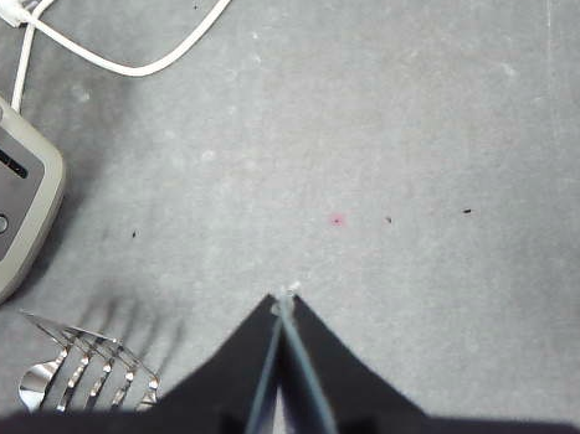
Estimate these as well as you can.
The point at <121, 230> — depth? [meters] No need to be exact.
0.44 meters.
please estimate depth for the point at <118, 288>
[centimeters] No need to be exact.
42 centimeters.
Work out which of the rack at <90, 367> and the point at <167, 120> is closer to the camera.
The rack at <90, 367>.
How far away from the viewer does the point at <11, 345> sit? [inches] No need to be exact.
16 inches.
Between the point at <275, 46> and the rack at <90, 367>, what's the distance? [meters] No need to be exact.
0.30 meters.
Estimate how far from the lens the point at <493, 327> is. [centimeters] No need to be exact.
34 centimeters.
